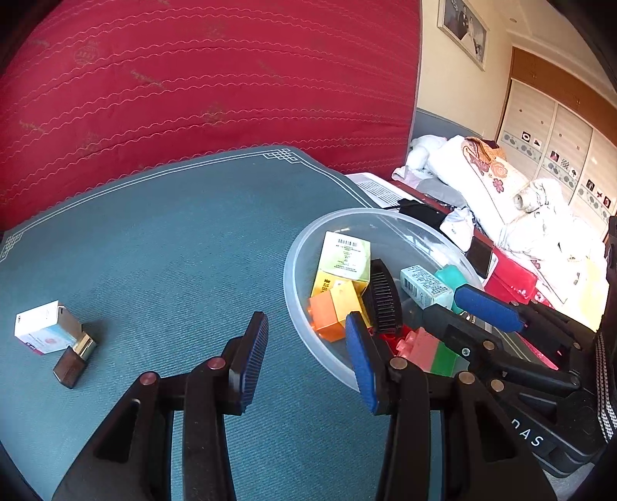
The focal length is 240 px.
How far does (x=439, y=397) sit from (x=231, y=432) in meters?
0.142

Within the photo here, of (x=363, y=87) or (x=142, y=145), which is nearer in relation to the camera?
(x=142, y=145)

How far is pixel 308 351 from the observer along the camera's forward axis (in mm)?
187

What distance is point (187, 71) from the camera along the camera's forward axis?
360mm

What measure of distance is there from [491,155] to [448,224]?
898mm

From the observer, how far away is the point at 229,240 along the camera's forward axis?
269 mm

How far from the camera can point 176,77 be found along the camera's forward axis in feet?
1.159

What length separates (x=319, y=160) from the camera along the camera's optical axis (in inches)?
28.98

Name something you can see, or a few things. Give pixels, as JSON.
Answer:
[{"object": "white box", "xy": [44, 328]}, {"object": "brown lipstick tube", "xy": [75, 360]}]

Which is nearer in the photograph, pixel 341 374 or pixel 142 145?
pixel 341 374

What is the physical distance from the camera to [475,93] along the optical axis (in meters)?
1.464

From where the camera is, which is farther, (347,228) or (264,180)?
(264,180)

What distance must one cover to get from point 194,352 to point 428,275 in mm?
224

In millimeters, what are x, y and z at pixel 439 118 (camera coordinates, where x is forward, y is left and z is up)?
(1278, -971, 1006)

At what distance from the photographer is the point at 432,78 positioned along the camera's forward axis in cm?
111.3

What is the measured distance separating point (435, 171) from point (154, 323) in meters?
1.201

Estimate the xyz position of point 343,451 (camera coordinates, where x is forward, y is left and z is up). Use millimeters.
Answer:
(129, -28, -141)

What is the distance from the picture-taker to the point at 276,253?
265 millimetres
